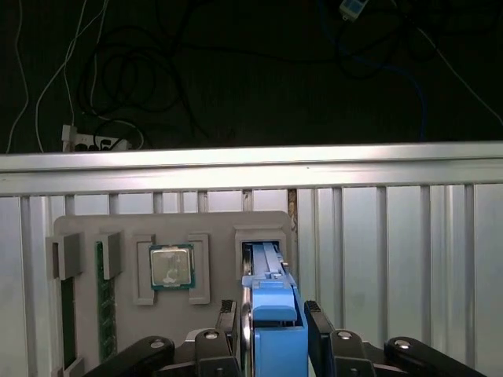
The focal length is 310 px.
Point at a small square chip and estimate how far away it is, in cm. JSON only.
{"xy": [171, 261], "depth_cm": 25.7}
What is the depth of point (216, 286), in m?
0.27
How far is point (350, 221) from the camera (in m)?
0.28
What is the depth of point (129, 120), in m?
1.10
